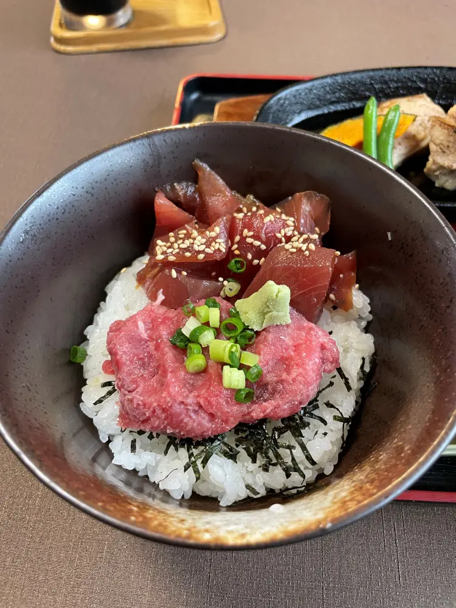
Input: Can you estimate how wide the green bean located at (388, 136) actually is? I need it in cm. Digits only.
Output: 0.8
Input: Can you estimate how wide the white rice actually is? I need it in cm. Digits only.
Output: 9.6
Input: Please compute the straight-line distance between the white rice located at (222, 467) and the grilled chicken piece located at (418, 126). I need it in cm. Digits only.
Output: 22.0
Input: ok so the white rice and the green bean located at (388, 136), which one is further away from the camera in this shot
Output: green bean
